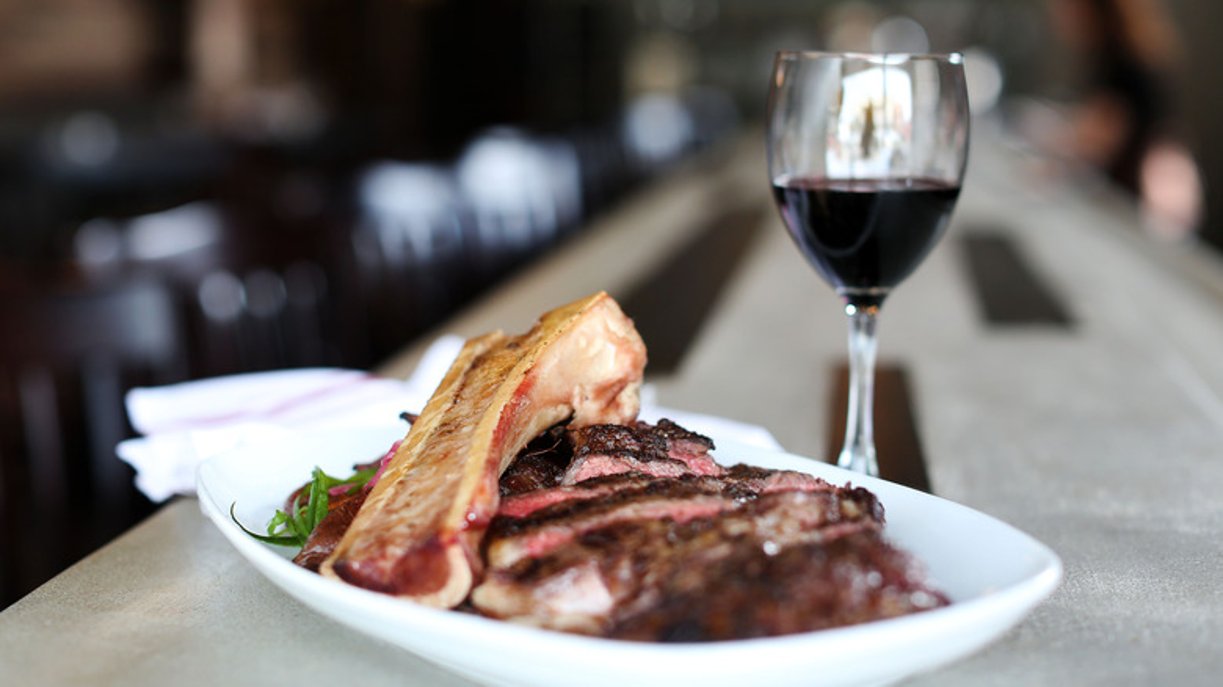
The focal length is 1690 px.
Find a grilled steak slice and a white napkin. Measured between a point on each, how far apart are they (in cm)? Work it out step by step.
Grilled steak slice: at (651, 552), depth ~ 54.6 cm
White napkin: at (309, 407), depth ~ 86.1 cm
Difference in the image plane ~ 17.0 cm
Depth difference = 86.1 - 54.6 = 31.5 cm
Total distance = sqrt(difference in the image plane**2 + depth difference**2) = sqrt(17.0**2 + 31.5**2) = 35.8 cm
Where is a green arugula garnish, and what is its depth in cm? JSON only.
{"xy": [308, 508], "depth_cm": 67.0}
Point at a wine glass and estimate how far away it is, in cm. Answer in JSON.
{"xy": [864, 184], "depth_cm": 76.7}
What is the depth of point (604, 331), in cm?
67.1
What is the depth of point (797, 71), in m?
0.764
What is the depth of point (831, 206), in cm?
76.6
